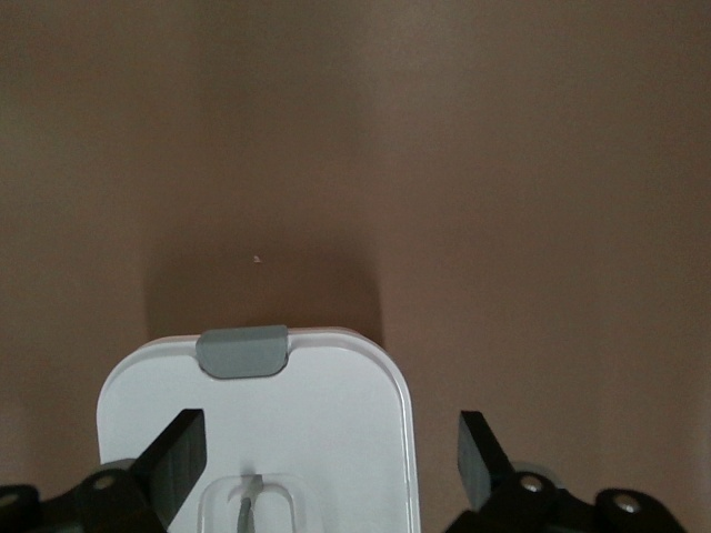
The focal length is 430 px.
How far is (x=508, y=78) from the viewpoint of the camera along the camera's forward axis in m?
0.434

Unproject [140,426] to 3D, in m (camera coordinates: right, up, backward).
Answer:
(-0.160, -0.114, -0.313)

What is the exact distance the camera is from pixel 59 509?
10.3 centimetres

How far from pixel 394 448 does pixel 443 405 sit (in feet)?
0.563

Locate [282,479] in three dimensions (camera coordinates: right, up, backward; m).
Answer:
(-0.056, -0.152, -0.313)

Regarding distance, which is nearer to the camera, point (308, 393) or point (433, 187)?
point (308, 393)

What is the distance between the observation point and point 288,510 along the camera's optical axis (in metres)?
0.316

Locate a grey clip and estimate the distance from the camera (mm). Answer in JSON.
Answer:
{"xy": [242, 351], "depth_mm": 302}

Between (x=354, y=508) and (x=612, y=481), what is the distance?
32.4 centimetres

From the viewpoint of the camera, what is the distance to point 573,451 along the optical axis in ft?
1.526

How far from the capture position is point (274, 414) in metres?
0.308

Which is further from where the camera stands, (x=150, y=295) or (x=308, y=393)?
(x=150, y=295)

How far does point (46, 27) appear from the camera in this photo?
442 mm

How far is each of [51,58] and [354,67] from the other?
31.6cm

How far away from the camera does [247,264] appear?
0.457 m

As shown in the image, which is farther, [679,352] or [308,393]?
[679,352]

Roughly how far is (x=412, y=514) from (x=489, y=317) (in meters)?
0.216

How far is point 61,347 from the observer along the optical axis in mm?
471
